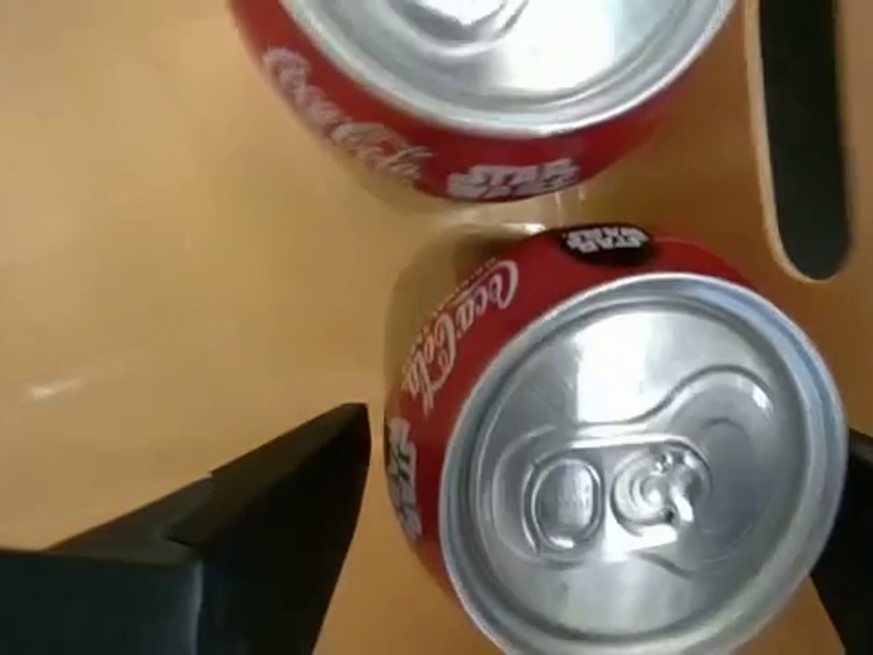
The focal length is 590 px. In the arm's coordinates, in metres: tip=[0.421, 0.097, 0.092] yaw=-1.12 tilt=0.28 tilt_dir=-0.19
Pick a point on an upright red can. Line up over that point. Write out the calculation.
Upright red can: pixel (619, 492)
Where the gripper would land: (565, 431)
Error right in the image: about -0.003 m
Error up in the image: about 0.004 m
Image right, in the arm's axes = (cos(yaw), sin(yaw)) = (cos(-1.12), sin(-1.12)) = (0.436, -0.900)
Image up, in the arm's axes = (-sin(yaw), cos(yaw)) = (0.900, 0.436)
Move = error right * image right + error up * image up = -0.003 * (0.436, -0.900) + 0.004 * (0.900, 0.436) = (0.002, 0.004) m
Target = tip + move = (0.421, 0.097) + (0.002, 0.004) = (0.423, 0.101) m
Length of the move = sqrt(0.002^2 + 0.004^2) = 0.004 m
Already lined up (within 0.02 m)? 0.004 < 0.02, so yes
